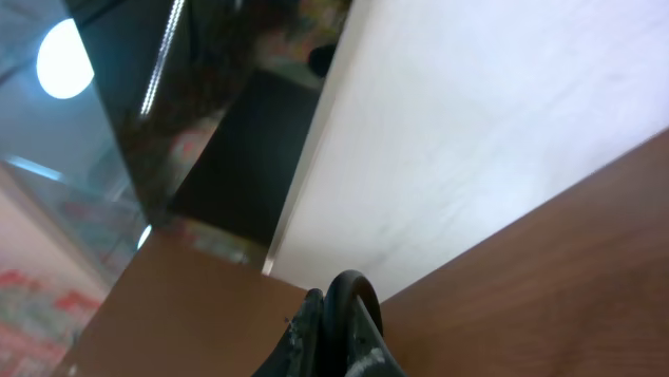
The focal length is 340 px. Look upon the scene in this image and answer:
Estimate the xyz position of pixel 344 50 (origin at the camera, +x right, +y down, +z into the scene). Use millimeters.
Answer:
(13, -183, 453)

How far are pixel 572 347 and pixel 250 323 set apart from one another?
846 mm

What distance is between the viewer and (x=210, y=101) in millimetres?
3099

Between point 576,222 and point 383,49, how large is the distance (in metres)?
0.35

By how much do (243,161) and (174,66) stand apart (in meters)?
2.06

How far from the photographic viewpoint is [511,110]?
431 millimetres

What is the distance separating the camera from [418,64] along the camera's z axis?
416 millimetres

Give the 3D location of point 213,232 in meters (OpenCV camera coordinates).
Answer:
(-0.423, 0.155, 1.197)

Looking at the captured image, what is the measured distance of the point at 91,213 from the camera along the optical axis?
1588 mm

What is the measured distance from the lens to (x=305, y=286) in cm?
112.4

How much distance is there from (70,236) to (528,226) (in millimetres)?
1862

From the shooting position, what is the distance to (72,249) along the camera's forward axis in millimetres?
1657

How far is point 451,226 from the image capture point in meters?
0.66

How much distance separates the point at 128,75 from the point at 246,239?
2.10m

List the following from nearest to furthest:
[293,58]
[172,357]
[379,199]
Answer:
[379,199]
[172,357]
[293,58]

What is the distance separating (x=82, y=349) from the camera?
0.87 meters

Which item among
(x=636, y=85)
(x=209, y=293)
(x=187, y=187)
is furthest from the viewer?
(x=187, y=187)

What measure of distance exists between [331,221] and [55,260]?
179.5 cm

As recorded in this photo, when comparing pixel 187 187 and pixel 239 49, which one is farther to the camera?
pixel 239 49

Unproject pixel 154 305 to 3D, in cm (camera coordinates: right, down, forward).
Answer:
(-51.5, 33.5, 97.2)

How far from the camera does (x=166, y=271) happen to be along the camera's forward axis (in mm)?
1032

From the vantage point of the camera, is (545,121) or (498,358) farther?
(498,358)

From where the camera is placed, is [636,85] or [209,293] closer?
[636,85]
